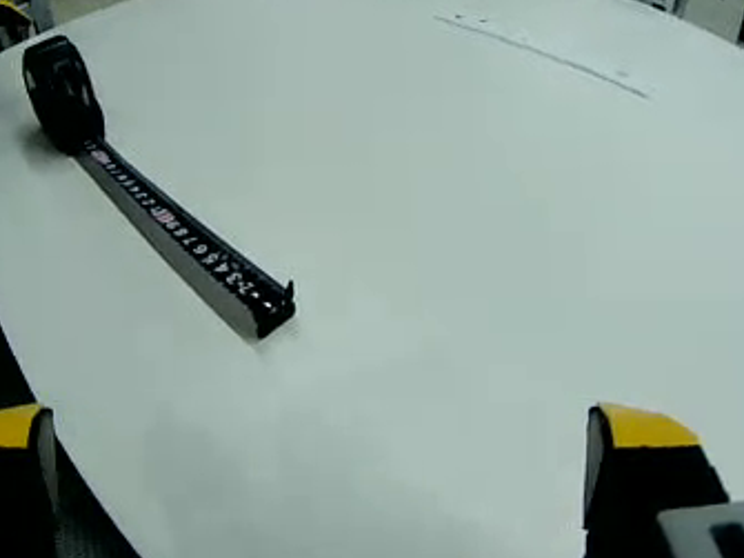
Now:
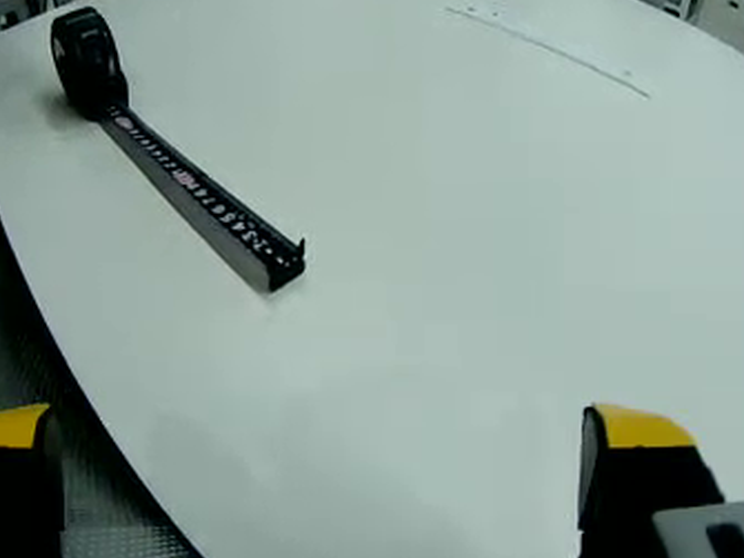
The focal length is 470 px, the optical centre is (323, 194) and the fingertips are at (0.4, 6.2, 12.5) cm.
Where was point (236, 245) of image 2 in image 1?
[220, 289]
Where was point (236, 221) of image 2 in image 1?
[219, 262]
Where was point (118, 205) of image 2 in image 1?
[96, 247]
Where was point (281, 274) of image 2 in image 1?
[269, 321]
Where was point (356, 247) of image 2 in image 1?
[349, 282]
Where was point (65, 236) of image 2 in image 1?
[42, 282]
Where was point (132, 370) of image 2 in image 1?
[115, 426]
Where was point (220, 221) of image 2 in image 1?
[203, 262]
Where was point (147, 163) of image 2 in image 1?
[125, 200]
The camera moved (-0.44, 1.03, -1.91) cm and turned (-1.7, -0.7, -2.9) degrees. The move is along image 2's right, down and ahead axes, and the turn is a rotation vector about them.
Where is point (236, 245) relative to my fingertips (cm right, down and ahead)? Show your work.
In image 1: (220, 289)
Lens distortion: too large to triangulate
Depth ≈ 25.1 cm
Right of the camera = (x - centre x) * depth / focal length = (236 - 323) * 25.1 / 470 = -4.6 cm
Down from the camera = (y - centre y) * depth / focal length = (245 - 194) * 25.1 / 470 = 2.7 cm
Offset = (right, down, depth) - fingertips = (-4.6, 2.7, 25.1) - (0.4, 6.2, 12.5) = (-5.0, -3.5, 12.6) cm
Would closing now pinch that exact spot? no
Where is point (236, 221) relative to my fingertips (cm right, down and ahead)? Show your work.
In image 1: (219, 262)
Lens distortion: small
With the camera's turn undone = (219, 262) rotated by (1.7, 0.7, 2.9) degrees = (222, 243)
Disparity in y = 243 - 221 = 22 px
Pixels from centre = 243 - 194 = 49 px
Depth = (focal length * move down - pixels from centre * move ahead) / disparity = (470 * 1.03 - 49 * (-1.91)) / 22 = (484.1 - (-93.59)) / 22 = 577.69 / 22 = 26.3 cm
Right of the camera = (x - centre x) * depth / focal length = (236 - 323) * 26.3 / 470 = -4.9 cm
Down from the camera = (y - centre y) * depth / focal length = (221 - 194) * 26.3 / 470 = 1.5 cm
Offset = (right, down, depth) - fingertips = (-4.9, 1.5, 26.3) - (0.4, 6.2, 12.5) = (-5.3, -4.7, 13.8) cm
Would closing now pinch that exact spot? no
